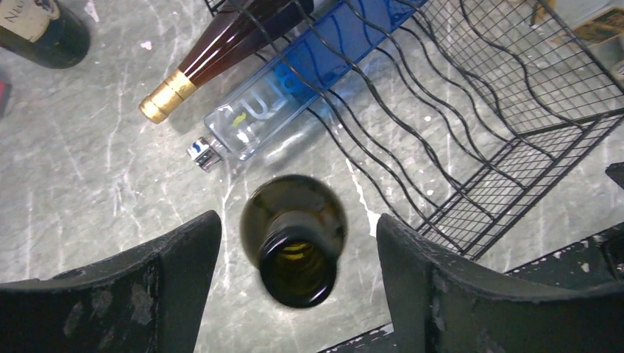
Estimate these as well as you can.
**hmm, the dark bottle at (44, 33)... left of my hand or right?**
left

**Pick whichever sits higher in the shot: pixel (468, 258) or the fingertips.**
the fingertips

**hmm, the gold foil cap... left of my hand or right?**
left

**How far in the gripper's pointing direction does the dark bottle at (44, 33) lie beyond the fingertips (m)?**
0.231

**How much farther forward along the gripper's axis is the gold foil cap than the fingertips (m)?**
0.206

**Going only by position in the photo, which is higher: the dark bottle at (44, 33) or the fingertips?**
the dark bottle at (44, 33)

